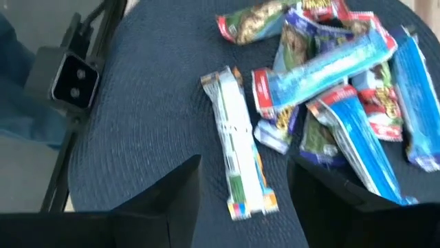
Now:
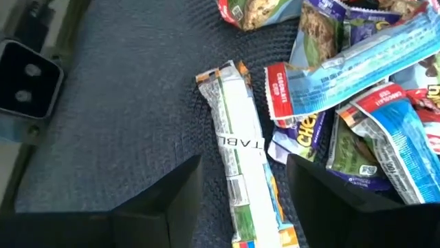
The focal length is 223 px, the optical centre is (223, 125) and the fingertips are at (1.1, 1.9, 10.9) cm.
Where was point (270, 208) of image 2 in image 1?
[256, 178]
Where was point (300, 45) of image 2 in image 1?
[280, 55]
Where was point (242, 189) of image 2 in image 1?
[235, 164]
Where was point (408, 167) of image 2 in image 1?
[356, 146]
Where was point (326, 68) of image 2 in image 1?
[294, 73]
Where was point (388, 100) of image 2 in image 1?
[342, 97]
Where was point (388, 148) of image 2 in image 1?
[342, 132]
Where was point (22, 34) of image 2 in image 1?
[74, 47]
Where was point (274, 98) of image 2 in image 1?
[259, 94]
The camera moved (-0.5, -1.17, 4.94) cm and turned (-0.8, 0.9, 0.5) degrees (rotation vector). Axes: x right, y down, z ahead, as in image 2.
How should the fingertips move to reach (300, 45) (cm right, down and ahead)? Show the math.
Match in image 1: (280, 55)
Lens distortion: small
With the camera's turn undone = (280, 55) rotated by (0.8, -0.9, -0.5) degrees = (276, 51)
Disparity in x = 276 - 300 = -24 px
Pixels from centre = 276 - 223 = 53 px
Depth = (focal length × move right - pixels from centre × move ahead) / disparity = (223 × (-0.5) - 53 × 4.94) / (-24) = (-111.5 - 261.82) / (-24) = -373.32 / (-24) = 15.6 cm
Right of the camera = (x - centre x) × depth / focal length = (300 - 223) × 15.6 / 223 = 5.4 cm
Down from the camera = (y - centre y) × depth / focal length = (45 - 125) × 15.6 / 223 = -5.6 cm
Offset = (right, down, depth) - fingertips = (5.4, -5.6, 15.6) - (1.1, 1.9, 10.9) = (4.3, -7.5, 4.7) cm
Between the fingers? no
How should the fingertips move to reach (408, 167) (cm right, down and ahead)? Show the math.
Match in image 1: (356, 146)
Lens distortion: small
With the camera's turn undone = (356, 146) rotated by (0.8, -0.9, -0.5) degrees = (351, 142)
Disparity in x = 351 - 408 = -57 px
Pixels from centre = 351 - 223 = 128 px
Depth = (focal length × move right - pixels from centre × move ahead) / disparity = (223 × (-0.5) - 128 × 4.94) / (-57) = (-111.5 - 632.32) / (-57) = -743.82 / (-57) = 13.0 cm
Right of the camera = (x - centre x) × depth / focal length = (408 - 223) × 13.0 / 223 = 10.8 cm
Down from the camera = (y - centre y) × depth / focal length = (167 - 125) × 13.0 / 223 = 2.4 cm
Offset = (right, down, depth) - fingertips = (10.8, 2.4, 13.0) - (1.1, 1.9, 10.9) = (9.7, 0.5, 2.1) cm
Between the fingers? no
